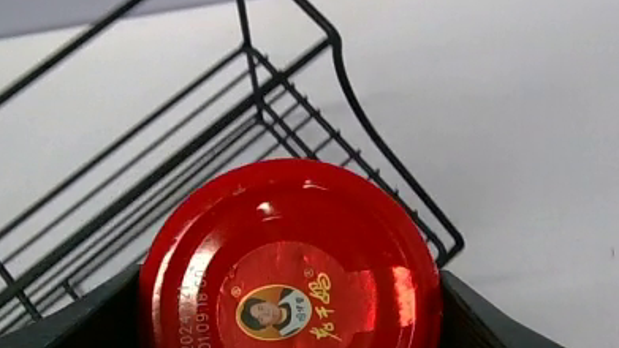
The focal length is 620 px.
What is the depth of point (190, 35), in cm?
56.5
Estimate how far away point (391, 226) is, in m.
0.129
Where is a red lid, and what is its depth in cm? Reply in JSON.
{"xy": [290, 280], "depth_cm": 12.8}
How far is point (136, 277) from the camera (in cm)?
13.3
